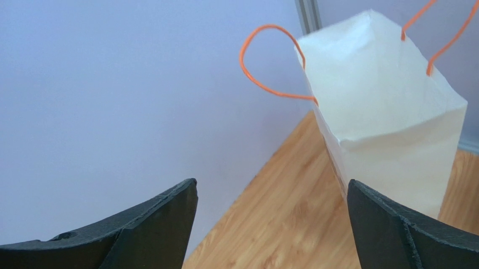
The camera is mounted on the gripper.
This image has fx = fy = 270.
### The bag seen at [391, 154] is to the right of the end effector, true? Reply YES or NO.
YES.

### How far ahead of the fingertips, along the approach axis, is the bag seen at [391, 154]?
8.8 centimetres.

